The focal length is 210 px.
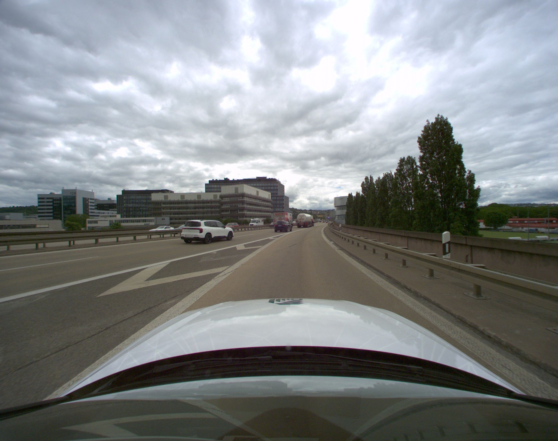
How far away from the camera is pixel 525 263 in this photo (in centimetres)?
404

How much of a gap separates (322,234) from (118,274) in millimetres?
19557

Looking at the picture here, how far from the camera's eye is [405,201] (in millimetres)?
34913

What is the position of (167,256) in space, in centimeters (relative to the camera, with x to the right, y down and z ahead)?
(-517, 164, 936)

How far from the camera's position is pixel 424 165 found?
27.5 meters

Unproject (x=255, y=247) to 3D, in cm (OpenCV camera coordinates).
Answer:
(-167, 167, 1270)

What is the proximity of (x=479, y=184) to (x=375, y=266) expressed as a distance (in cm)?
2748

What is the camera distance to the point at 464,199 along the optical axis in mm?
23647

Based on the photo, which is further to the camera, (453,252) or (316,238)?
(316,238)

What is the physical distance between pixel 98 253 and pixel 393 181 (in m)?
40.7

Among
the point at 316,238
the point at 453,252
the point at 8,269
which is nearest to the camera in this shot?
the point at 453,252

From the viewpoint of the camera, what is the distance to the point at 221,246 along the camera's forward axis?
1316 cm

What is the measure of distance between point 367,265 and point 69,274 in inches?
368

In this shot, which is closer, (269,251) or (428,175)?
(269,251)

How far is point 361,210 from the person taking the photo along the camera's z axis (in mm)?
74896

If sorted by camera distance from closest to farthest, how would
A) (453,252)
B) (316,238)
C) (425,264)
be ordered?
(425,264), (453,252), (316,238)

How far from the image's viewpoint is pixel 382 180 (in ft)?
148

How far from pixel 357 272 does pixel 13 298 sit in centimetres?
802

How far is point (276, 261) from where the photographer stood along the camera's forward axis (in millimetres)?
8285

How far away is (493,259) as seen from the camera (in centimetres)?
468

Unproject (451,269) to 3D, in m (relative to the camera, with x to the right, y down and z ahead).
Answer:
(3.38, 0.99, 4.17)

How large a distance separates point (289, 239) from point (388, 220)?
33.7m

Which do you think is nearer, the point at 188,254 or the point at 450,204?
the point at 188,254
